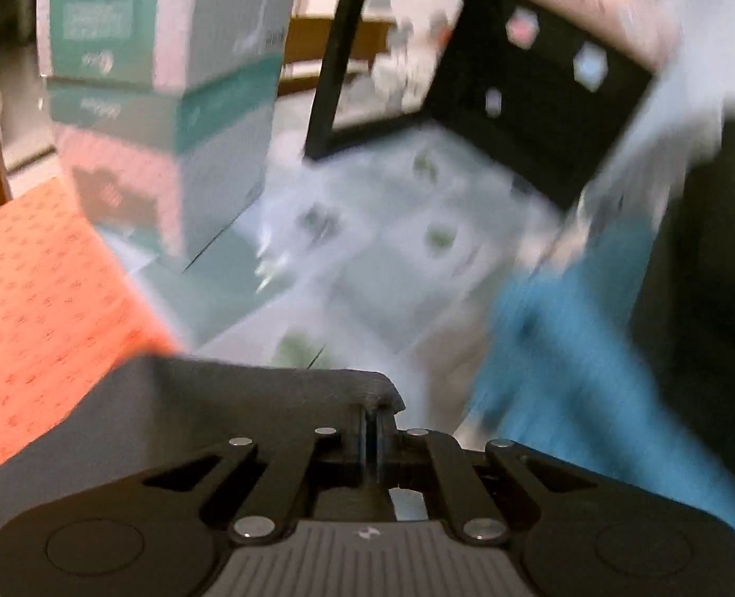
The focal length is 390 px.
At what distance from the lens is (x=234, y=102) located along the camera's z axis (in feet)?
0.77

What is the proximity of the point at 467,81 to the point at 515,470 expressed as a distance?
1.962ft

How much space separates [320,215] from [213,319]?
0.15 m

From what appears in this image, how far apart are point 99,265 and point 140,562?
30.1cm

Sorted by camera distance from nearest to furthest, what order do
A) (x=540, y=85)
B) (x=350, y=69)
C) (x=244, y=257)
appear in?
(x=244, y=257) → (x=350, y=69) → (x=540, y=85)

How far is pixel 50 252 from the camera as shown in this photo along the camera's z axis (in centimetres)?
25.8

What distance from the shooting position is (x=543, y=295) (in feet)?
0.52

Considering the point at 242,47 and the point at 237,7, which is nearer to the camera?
the point at 237,7

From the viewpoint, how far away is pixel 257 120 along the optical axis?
0.28 meters

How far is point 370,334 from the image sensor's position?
297 millimetres

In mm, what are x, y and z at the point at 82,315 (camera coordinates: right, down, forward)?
(-213, 10, 235)

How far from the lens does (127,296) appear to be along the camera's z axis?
10.13 inches

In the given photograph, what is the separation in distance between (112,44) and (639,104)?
0.53 m

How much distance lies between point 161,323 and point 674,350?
0.31 metres

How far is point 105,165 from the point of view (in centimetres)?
22.7

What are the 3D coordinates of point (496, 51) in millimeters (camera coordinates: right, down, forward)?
(183, -359, 460)

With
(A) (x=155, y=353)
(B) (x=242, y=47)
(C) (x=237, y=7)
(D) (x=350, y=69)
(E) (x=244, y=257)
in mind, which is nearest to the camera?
(C) (x=237, y=7)

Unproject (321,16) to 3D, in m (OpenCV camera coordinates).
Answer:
(-0.078, -0.489, 0.542)

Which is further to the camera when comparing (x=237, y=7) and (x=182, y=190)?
(x=182, y=190)

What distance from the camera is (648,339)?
0.14 meters

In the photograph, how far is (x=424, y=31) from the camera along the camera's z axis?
0.41 m

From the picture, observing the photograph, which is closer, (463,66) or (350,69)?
(350,69)

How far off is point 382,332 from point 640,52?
451mm
